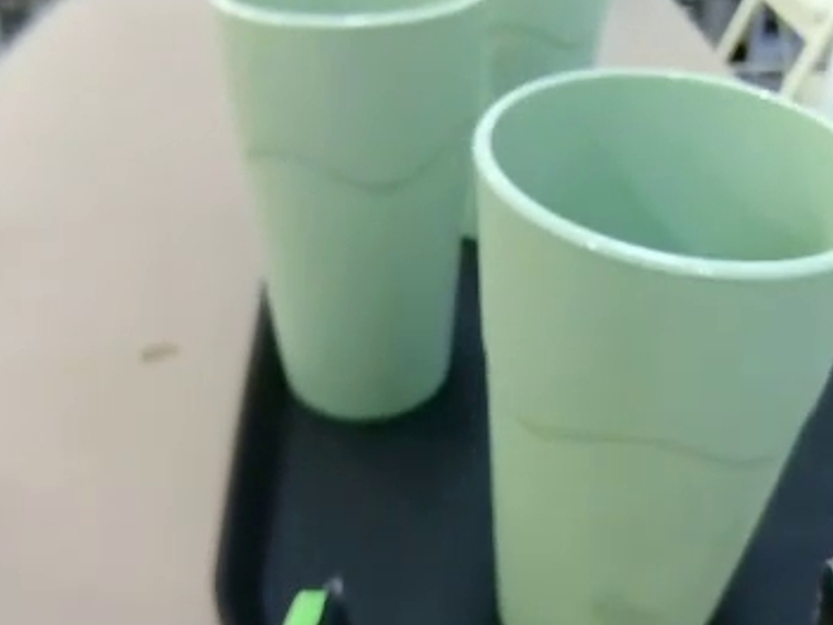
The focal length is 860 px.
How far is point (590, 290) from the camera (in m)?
0.145
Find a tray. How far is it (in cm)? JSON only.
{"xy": [375, 505], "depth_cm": 29.3}
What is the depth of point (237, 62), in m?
0.233
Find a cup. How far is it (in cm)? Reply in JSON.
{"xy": [685, 228], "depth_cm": 21.7}
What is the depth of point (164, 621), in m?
0.248
